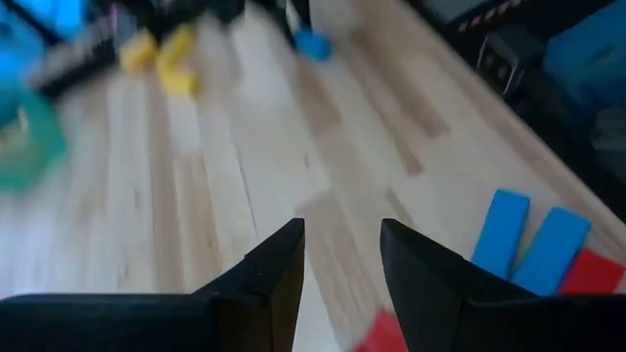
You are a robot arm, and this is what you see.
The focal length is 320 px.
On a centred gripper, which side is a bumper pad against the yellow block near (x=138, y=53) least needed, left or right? Right
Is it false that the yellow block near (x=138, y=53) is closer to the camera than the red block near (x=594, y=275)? Yes
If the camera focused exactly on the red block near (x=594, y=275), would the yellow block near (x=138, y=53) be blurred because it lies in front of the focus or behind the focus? Behind the focus
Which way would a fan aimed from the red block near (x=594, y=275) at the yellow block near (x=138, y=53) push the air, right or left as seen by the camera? Left
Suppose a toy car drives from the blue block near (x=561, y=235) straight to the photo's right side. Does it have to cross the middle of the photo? No
